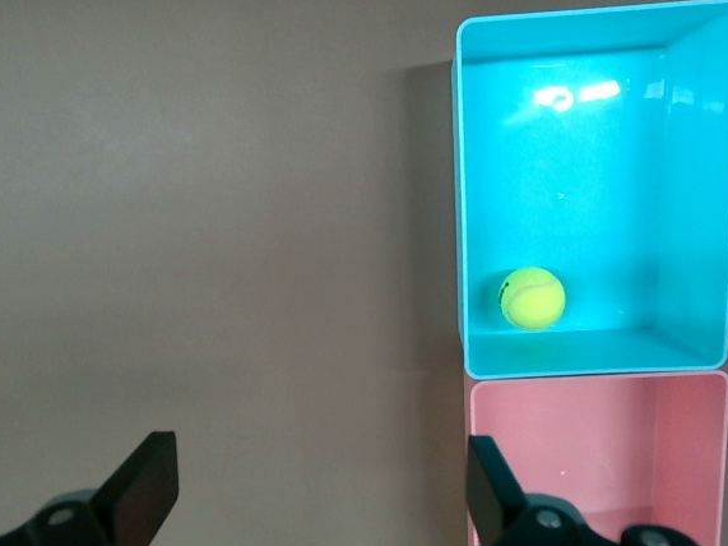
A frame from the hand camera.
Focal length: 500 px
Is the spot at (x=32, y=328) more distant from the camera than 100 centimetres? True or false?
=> false
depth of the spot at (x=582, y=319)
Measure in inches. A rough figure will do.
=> Maybe 22 inches.
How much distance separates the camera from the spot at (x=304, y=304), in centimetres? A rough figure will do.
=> Estimated at 55 centimetres.
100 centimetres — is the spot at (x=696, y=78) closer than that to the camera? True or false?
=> true
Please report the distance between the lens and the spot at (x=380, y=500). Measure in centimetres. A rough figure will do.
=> It's about 60 centimetres away.
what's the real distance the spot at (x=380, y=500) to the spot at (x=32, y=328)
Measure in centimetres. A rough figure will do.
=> Roughly 46 centimetres in a straight line.
